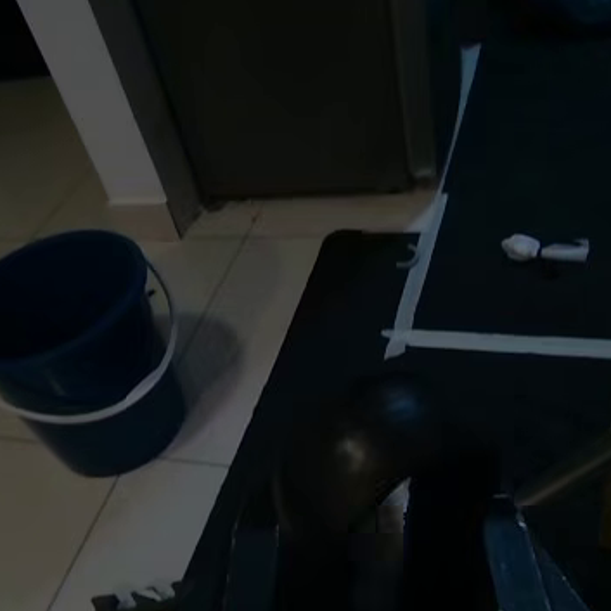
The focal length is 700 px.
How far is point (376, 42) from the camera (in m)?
1.04
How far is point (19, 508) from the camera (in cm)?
92.5
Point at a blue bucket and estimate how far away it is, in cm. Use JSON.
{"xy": [52, 324], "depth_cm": 97.1}
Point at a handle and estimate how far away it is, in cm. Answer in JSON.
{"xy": [151, 379], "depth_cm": 85.3}
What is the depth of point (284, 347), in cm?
102.2
